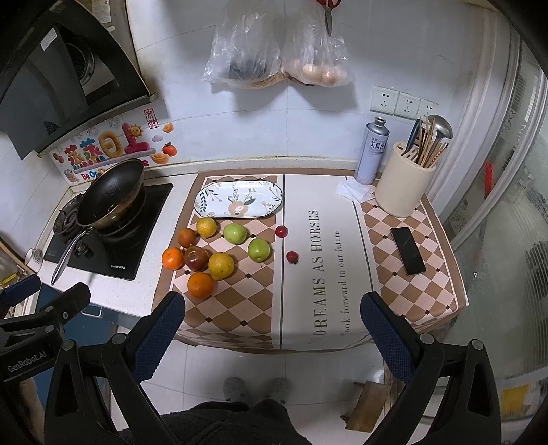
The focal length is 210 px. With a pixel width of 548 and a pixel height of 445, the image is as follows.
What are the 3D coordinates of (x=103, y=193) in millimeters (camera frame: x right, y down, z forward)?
(-658, -152, 623)

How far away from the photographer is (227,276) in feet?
1.702

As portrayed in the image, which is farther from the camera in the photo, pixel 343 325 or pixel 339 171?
pixel 339 171

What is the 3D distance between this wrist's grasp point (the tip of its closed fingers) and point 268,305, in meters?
0.367

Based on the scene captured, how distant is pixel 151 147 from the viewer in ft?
2.236

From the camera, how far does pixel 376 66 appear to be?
1.372 feet

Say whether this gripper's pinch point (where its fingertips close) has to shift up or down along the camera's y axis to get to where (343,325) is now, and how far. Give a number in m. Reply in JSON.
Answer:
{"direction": "down", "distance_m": 0.173}

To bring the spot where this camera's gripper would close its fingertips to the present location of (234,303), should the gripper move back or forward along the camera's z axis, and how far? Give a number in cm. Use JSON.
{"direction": "forward", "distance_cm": 34.7}

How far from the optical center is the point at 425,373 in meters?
0.046

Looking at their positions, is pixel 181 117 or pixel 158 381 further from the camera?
pixel 158 381

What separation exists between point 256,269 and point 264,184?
0.295 metres

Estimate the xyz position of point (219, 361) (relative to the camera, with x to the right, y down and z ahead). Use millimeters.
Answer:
(-304, 739, 1029)

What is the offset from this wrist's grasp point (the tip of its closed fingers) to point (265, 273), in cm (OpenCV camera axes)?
(-1.9, 6.4, 39.2)

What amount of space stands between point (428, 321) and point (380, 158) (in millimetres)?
532

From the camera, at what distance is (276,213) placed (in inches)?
24.97

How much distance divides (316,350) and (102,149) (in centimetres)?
114.2

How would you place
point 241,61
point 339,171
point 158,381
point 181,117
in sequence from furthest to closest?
point 158,381 > point 339,171 > point 181,117 > point 241,61

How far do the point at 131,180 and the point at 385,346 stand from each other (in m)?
0.841

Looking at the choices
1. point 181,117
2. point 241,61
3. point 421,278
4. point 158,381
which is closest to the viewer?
point 241,61

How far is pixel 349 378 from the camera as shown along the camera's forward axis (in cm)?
93.3

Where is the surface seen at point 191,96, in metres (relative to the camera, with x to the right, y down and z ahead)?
(-0.255, -0.431, 0.531)

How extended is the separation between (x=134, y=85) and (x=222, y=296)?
0.638 m

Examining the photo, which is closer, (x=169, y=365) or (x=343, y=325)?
(x=343, y=325)

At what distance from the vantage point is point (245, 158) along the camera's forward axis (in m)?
0.742

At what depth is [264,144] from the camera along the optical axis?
0.698 meters

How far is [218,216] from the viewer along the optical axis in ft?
2.015

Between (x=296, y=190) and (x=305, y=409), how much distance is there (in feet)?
3.645
